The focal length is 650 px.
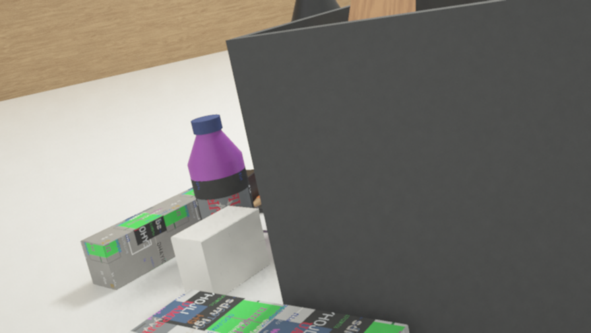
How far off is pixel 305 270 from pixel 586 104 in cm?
23.3

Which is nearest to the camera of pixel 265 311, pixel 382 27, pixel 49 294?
pixel 382 27

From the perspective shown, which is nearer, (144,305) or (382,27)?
(382,27)

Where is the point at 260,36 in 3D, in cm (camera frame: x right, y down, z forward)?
(-2.4, -8.6, 43.1)

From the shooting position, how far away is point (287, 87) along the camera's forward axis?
43.2 cm

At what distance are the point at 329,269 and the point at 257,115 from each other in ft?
0.40

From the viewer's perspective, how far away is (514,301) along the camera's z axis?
15.28 inches

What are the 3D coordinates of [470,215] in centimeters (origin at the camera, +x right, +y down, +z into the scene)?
(10.4, 2.9, 38.6)

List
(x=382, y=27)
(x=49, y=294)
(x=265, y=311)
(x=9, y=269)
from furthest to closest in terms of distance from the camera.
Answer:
(x=9, y=269) > (x=49, y=294) > (x=265, y=311) > (x=382, y=27)

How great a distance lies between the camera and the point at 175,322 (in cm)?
49.5

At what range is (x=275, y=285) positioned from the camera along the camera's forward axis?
0.57m

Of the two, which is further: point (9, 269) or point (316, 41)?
point (9, 269)

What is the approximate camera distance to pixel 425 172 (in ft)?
1.29

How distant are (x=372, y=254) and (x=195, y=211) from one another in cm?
30.6

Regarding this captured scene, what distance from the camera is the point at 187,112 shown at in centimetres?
155.4

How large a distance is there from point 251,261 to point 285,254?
0.12 meters

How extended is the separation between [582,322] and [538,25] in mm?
169

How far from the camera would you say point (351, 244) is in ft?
1.46

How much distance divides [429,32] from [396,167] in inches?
3.44

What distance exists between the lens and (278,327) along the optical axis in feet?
1.50

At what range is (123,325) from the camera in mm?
553

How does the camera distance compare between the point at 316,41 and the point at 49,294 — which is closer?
the point at 316,41

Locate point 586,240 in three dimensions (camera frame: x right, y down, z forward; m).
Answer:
(0.158, 0.040, 0.350)
